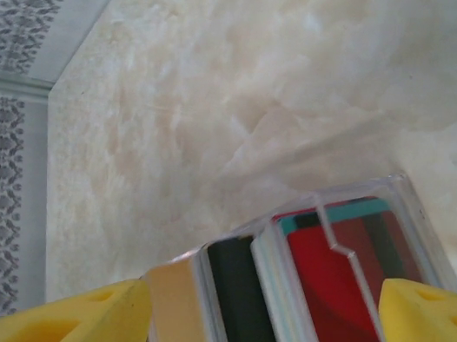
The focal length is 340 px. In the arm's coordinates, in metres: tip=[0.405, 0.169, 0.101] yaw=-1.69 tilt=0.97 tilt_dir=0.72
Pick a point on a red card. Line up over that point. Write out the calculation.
Red card: pixel (333, 289)
Spot straight below the gripper: (362, 273)
Offset right in the image ≈ -0.006 m
Offset up in the image ≈ -0.006 m
Image right, in the arm's axes = (cos(yaw), sin(yaw)) = (cos(-1.69), sin(-1.69)) = (-0.119, -0.993)
Image up, in the arm's axes = (-sin(yaw), cos(yaw)) = (0.993, -0.119)
Move = offset right × image right + offset up × image up = -0.006 × (-0.119, -0.993) + (-0.006) × (0.993, -0.119) = (-0.005, 0.007) m
Goal = tip + move = (0.405, 0.169) + (-0.005, 0.007) = (0.400, 0.176) m
Length of the move = √((-0.005)² + 0.007²) = 0.009 m
Lined up to begin with (within 0.02 m)? 0.009 < 0.02, so yes
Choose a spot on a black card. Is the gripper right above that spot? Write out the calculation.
Black card: pixel (237, 302)
Spot straight below the gripper: (362, 273)
Offset right in the image ≈ -0.043 m
Offset up in the image ≈ -0.014 m
Image right, in the arm's axes = (cos(yaw), sin(yaw)) = (cos(-1.69), sin(-1.69)) = (-0.119, -0.993)
Image up, in the arm's axes = (-sin(yaw), cos(yaw)) = (0.993, -0.119)
Move = offset right × image right + offset up × image up = -0.043 × (-0.119, -0.993) + (-0.014) × (0.993, -0.119) = (-0.009, 0.044) m
Goal = tip + move = (0.405, 0.169) + (-0.009, 0.044) = (0.396, 0.213) m
Length of the move = √((-0.009)² + 0.044²) = 0.045 m
Lined up (within 0.02 m)? 0.045 ≥ 0.02, so no
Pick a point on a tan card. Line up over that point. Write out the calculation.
Tan card: pixel (176, 319)
Spot straight below the gripper: (362, 273)
Offset right in the image ≈ -0.070 m
Offset up in the image ≈ -0.024 m
Image right, in the arm's axes = (cos(yaw), sin(yaw)) = (cos(-1.69), sin(-1.69)) = (-0.119, -0.993)
Image up, in the arm's axes = (-sin(yaw), cos(yaw)) = (0.993, -0.119)
Move = offset right × image right + offset up × image up = -0.070 × (-0.119, -0.993) + (-0.024) × (0.993, -0.119) = (-0.016, 0.072) m
Goal = tip + move = (0.405, 0.169) + (-0.016, 0.072) = (0.389, 0.241) m
Length of the move = √((-0.016)² + 0.072²) = 0.074 m
Lined up to begin with (within 0.02 m)? 0.074 ≥ 0.02, so no
